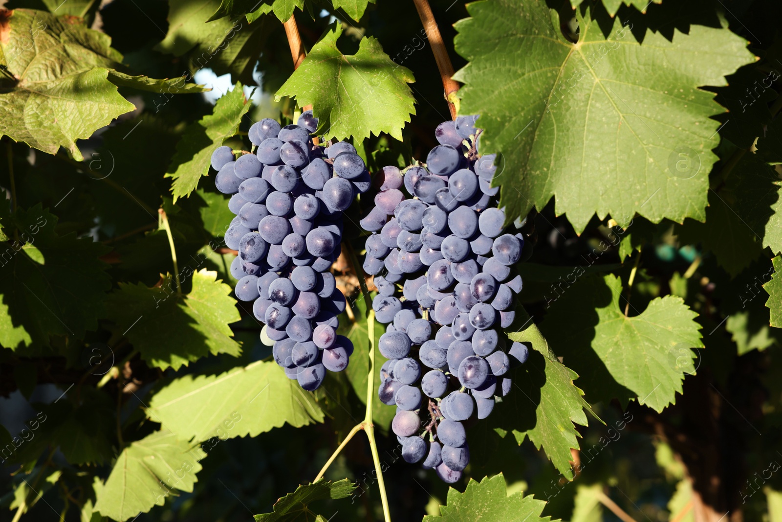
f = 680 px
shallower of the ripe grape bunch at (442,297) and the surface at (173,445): the ripe grape bunch at (442,297)
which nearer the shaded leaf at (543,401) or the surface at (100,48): the shaded leaf at (543,401)
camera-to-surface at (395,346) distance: 39.3cm
